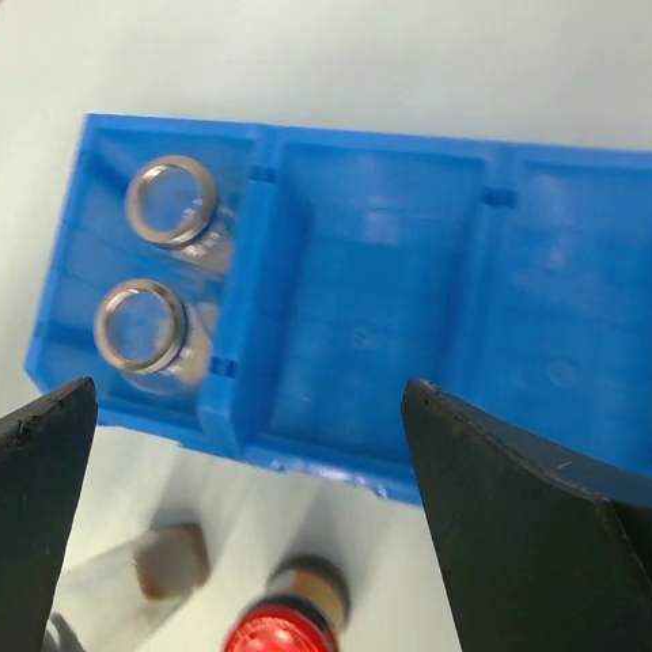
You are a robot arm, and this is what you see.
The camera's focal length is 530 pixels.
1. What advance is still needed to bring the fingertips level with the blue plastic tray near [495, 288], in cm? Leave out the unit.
13.6
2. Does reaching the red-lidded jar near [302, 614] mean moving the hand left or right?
right
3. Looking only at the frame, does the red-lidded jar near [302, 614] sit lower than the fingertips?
yes
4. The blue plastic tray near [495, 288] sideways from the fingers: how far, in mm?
146 to the right
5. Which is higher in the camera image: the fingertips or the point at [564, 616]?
the fingertips
